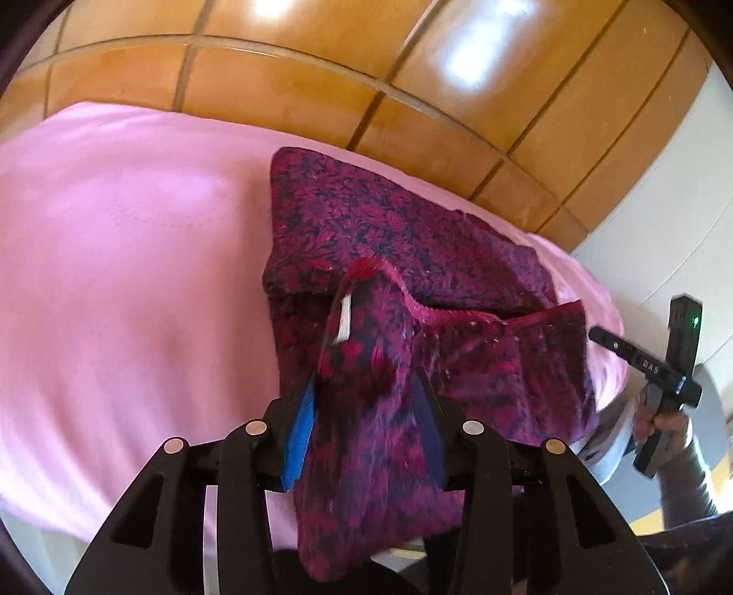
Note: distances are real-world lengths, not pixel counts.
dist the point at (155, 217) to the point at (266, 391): 18.4 cm
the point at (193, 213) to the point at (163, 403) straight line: 17.0 cm
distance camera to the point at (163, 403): 12.5 cm
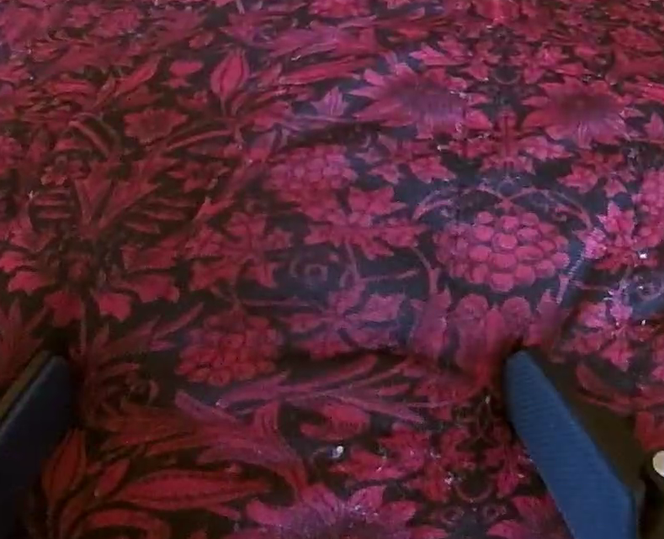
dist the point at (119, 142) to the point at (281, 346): 7.7 cm
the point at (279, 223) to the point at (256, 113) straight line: 3.7 cm
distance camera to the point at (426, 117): 13.1 cm
